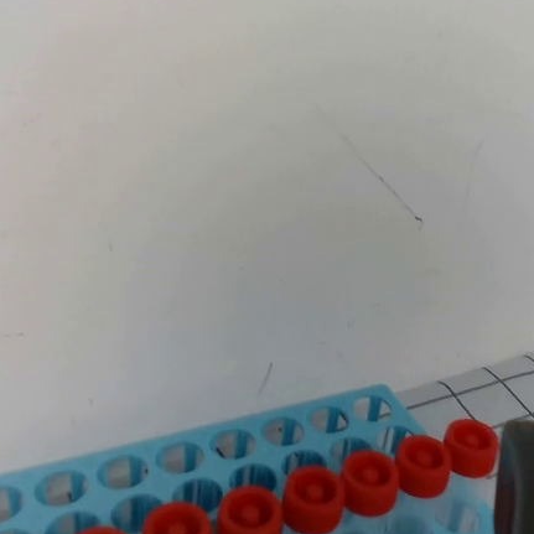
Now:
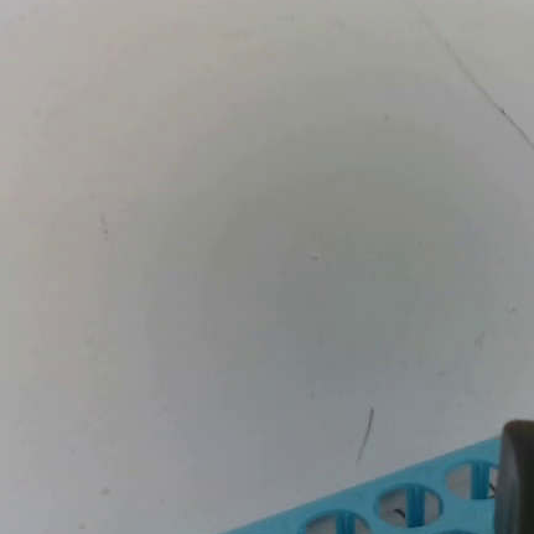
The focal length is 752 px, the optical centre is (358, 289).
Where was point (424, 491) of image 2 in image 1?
[294, 423]
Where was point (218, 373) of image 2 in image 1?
[170, 335]
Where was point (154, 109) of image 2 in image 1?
[150, 176]
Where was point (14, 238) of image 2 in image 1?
[53, 248]
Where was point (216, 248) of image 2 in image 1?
[178, 259]
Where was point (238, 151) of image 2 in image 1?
[200, 201]
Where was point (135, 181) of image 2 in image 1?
[132, 217]
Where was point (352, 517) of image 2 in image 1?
[246, 434]
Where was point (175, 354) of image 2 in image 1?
[143, 322]
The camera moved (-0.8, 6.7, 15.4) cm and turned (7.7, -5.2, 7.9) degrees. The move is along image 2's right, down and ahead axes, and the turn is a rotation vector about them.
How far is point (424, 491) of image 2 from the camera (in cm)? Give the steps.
Same point in image 1: (294, 423)
Lens distortion: small
With the camera's turn undone = (294, 423) rotated by (-7.7, 5.2, -7.9) degrees = (388, 533)
Parallax in y = 533 - 491 = 42 px
Pixels from centre = 533 - 289 = 244 px
Depth = (focal length * move down - pixels from centre * move ahead) / parallax = (752 * 6.7 - 244 * 15.4) / 42 = (5038.4 - 3757.6) / 42 = 1280.8 / 42 = 30.5 cm
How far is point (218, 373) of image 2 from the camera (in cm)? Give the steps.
Same point in image 1: (170, 335)
Lens distortion: small
With the camera's turn undone = (170, 335) rotated by (-7.7, 5.2, -7.9) degrees = (253, 457)
Parallax in y = 457 - 373 = 84 px
Pixels from centre = 457 - 289 = 168 px
Depth = (focal length * move down - pixels from centre * move ahead) / parallax = (752 * 6.7 - 168 * 15.4) / 84 = (5038.4 - 2587.2) / 84 = 2451.2 / 84 = 29.2 cm
